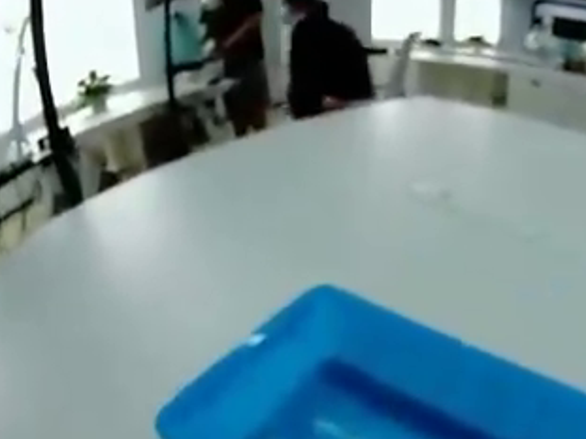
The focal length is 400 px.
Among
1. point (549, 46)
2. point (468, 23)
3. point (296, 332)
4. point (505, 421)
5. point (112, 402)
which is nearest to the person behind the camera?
point (505, 421)

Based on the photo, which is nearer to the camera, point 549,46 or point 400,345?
point 400,345

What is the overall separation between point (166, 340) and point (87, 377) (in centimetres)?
7.5

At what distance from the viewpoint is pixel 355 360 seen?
0.727 feet

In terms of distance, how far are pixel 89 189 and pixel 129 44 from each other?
2.176 m

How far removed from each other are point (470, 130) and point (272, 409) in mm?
677

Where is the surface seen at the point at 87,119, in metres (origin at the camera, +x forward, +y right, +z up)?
(2.170, -1.281, 0.648)

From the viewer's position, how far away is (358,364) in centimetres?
22.0

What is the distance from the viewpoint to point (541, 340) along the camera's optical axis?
227 mm

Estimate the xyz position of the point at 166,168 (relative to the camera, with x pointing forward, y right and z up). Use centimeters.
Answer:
(71.3, -23.6, 9.9)

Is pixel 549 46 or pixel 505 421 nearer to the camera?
pixel 505 421

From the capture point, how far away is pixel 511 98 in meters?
2.250

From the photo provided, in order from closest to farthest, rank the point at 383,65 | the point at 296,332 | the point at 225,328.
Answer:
1. the point at 296,332
2. the point at 225,328
3. the point at 383,65

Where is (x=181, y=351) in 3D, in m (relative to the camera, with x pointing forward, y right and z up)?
(0.279, -0.086, -0.092)

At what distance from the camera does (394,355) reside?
0.654ft

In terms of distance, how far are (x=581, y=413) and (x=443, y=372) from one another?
0.073 m

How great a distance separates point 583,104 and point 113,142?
298.9 centimetres

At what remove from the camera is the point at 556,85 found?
77.75 inches

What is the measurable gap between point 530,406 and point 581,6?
568.3 centimetres

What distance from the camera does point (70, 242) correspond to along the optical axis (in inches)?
19.99

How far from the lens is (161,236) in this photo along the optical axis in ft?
1.502

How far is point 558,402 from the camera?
5.30 inches
